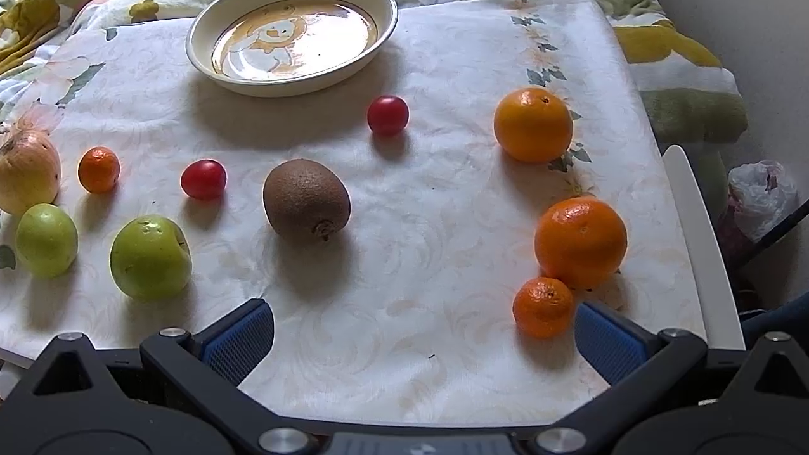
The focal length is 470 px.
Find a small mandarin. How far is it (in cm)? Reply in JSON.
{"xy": [543, 307], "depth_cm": 24.7}
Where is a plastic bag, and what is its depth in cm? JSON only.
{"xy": [760, 196], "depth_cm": 66.5}
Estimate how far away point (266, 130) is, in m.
0.355
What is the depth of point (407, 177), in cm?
33.2
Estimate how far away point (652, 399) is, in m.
0.065
